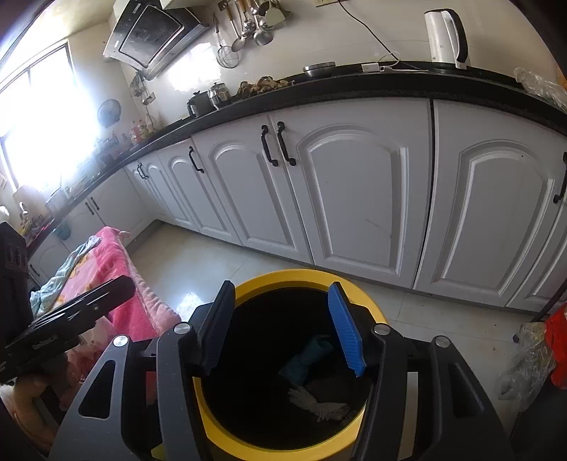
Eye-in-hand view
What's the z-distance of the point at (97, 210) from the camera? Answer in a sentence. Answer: I'd estimate 1.301m.
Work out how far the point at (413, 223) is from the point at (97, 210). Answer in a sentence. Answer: They're about 2.033m apart.
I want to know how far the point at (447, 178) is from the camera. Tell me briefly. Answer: About 0.356m from the camera.
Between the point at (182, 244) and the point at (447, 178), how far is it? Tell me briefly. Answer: Looks like 1.568m.
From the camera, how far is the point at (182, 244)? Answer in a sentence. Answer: It's roughly 1.476m from the lens.
